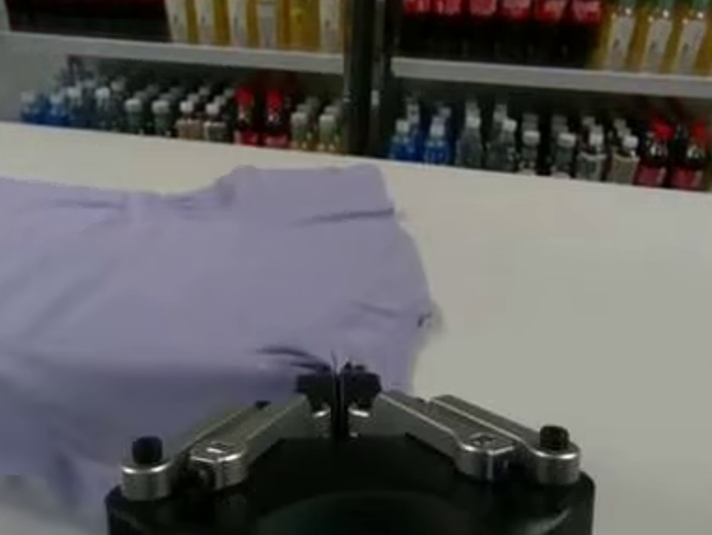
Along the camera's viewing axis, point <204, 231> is 536 millimetres out.
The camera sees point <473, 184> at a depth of 643 millimetres.
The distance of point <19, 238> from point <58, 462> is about 275 millimetres.
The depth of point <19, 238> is 513 millimetres.
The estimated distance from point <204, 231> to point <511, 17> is 1070 millimetres.
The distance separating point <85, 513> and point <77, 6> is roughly 1512 millimetres.
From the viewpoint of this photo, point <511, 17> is 1355 millimetres away.
